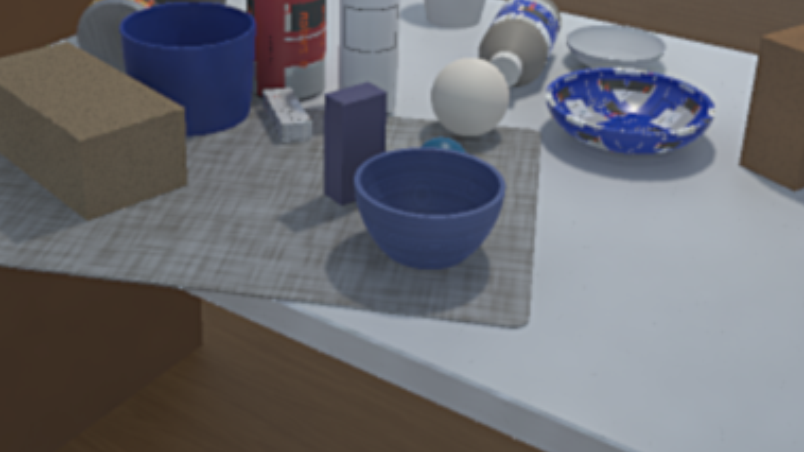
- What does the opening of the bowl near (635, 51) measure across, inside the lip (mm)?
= 94
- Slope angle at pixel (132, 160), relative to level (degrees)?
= 90
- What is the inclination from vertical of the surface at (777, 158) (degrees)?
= 0
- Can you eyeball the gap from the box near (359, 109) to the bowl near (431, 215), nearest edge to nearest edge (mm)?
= 29
